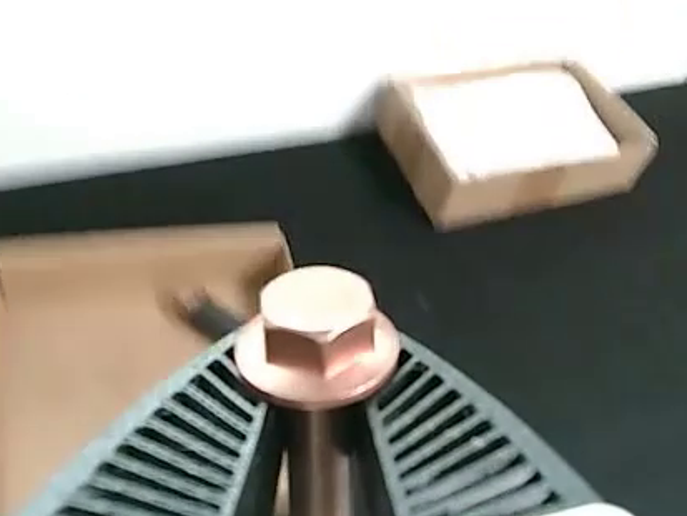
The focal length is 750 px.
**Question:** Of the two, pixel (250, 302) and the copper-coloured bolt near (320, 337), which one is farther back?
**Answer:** pixel (250, 302)

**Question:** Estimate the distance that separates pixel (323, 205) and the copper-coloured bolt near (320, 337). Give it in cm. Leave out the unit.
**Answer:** 43.9

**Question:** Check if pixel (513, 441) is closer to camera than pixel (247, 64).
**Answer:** Yes.

